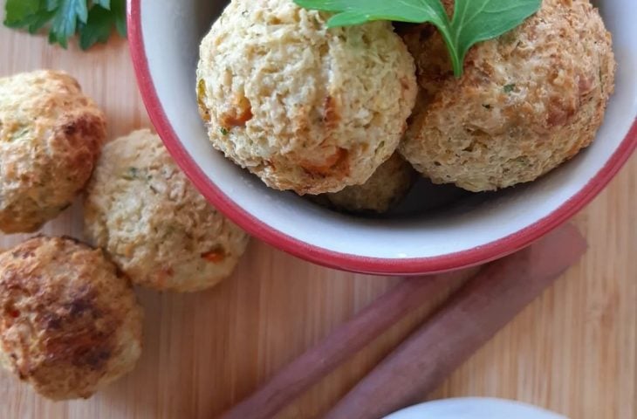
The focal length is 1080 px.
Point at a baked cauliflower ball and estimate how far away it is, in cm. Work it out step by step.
Location: (158, 219)
Edges: (100, 158), (217, 282)
Size in pixels = √((217 − 100)² + (282 − 158)²) = 170 px
True size ≈ 4.2 cm
Distance from the camera = focal length × true size / size in pixels = 1080 × 4.2 / 170 = 26.7 cm
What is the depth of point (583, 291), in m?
0.278
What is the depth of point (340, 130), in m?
0.203
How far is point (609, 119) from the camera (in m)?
0.222
